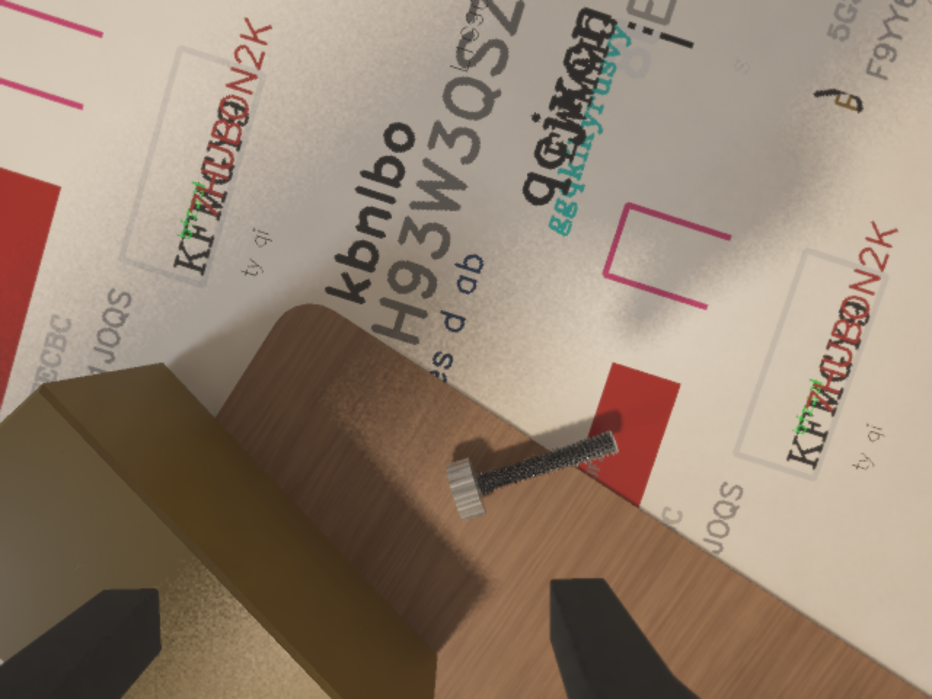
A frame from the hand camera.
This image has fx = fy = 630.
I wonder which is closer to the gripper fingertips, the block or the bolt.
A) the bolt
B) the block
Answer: B) the block
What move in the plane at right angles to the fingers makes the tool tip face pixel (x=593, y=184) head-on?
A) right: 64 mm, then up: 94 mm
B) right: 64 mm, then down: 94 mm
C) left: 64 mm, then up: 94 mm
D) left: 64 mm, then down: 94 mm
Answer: A) right: 64 mm, then up: 94 mm
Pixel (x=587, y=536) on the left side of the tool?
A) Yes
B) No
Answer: B) No
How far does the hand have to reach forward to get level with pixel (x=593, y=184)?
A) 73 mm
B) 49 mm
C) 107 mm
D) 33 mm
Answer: C) 107 mm
